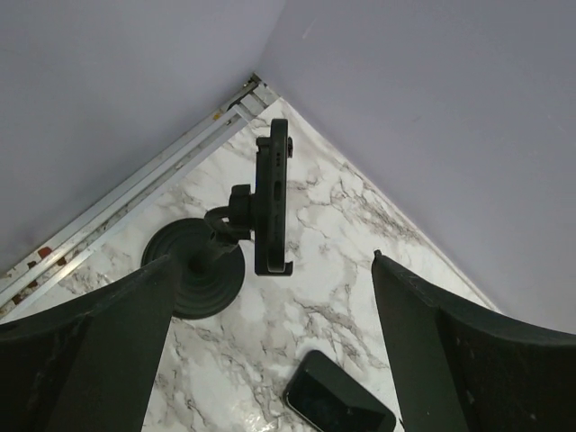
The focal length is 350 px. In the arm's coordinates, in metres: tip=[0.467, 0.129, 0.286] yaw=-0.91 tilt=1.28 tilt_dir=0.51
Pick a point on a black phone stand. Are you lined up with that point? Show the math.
Black phone stand: at (261, 218)
Going straight down, the gripper lands at: (178, 320)
Error right in the image ≈ 0.002 m
Error up in the image ≈ 0.030 m
Image right, in the arm's axes = (cos(yaw), sin(yaw)) = (cos(-0.91), sin(-0.91)) = (0.614, -0.790)
Image up, in the arm's axes = (-sin(yaw), cos(yaw)) = (0.790, 0.614)
Move = error right * image right + error up * image up = 0.002 * (0.614, -0.790) + 0.030 * (0.790, 0.614) = (0.025, 0.017) m
Target = tip + move = (0.467, 0.129) + (0.025, 0.017) = (0.492, 0.146) m
Distance to move = sqrt(0.025^2 + 0.017^2) = 0.030 m
Lined up (within 0.02 m)? 0.030 >= 0.02, so no
